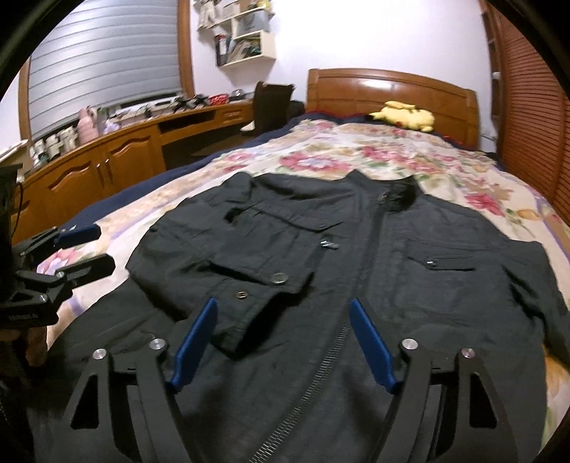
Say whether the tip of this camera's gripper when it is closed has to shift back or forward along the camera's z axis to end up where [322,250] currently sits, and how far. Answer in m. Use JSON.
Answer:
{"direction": "forward", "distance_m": 0.174}

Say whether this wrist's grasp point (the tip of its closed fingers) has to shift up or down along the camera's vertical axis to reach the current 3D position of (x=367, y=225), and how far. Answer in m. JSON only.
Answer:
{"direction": "up", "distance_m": 0.059}

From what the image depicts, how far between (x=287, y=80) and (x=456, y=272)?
2.033 metres

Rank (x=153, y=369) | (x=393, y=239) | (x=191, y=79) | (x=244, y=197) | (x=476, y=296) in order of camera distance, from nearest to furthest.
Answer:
(x=153, y=369)
(x=476, y=296)
(x=393, y=239)
(x=244, y=197)
(x=191, y=79)

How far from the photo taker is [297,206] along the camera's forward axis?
1.408ft

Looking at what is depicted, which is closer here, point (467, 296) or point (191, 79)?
point (467, 296)

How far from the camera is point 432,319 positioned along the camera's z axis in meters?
0.184

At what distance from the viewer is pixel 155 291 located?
0.746 feet

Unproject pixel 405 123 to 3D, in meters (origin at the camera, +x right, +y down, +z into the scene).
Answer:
(0.797, -0.778, 1.223)

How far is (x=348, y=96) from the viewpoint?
4.778ft

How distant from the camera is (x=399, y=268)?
10.51 inches

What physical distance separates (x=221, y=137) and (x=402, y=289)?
174.8 centimetres

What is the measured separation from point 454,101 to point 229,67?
204.8 cm

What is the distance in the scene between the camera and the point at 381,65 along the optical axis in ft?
4.152

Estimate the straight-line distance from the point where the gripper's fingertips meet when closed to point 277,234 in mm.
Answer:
210

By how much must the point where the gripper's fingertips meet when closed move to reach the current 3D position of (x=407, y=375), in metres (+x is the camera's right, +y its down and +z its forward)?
(0.040, 0.010, -0.071)

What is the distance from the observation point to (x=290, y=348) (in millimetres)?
173

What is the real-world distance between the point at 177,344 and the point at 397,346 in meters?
0.088

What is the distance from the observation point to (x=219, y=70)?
1757mm

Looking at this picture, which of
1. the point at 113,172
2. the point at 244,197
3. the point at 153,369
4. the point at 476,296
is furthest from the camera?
the point at 113,172

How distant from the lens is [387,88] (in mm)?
1308

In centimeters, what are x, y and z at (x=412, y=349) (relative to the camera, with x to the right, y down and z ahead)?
(4.8, 4.3, 6.9)

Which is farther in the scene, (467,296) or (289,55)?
(289,55)

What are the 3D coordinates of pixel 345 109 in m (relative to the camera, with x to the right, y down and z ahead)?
(0.447, -1.004, 1.507)

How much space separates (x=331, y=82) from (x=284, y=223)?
169.9cm

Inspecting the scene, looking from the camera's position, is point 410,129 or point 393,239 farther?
point 410,129

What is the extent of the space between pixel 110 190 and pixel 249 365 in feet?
4.030
